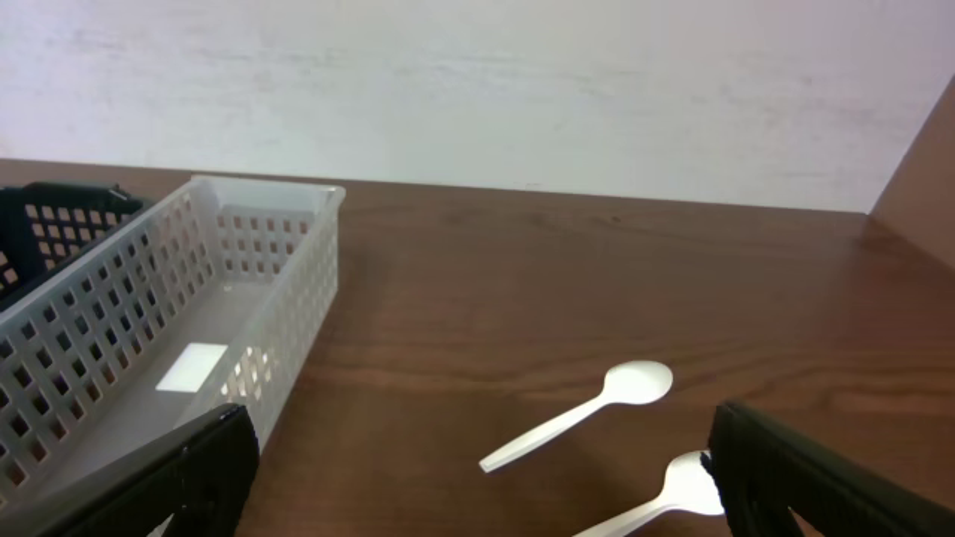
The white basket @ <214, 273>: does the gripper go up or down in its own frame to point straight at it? Down.
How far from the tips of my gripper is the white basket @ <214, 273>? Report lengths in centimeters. Approx. 37.3 centimeters.
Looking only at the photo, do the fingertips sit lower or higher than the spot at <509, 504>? Higher.
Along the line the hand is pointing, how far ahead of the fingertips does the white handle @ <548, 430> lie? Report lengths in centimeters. Approx. 16.2 centimeters.
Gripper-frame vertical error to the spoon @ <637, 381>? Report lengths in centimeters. 14.6 centimeters down.
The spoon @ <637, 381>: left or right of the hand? Right.
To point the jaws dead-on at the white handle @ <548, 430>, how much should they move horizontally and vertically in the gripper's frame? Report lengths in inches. 1.8 inches right, 5.9 inches down.
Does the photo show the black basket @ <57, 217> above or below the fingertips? Above.
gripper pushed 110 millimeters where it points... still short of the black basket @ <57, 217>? Yes.
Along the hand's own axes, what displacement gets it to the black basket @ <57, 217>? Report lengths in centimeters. 30.5 centimeters left, 4.1 centimeters down, 25.9 centimeters forward.
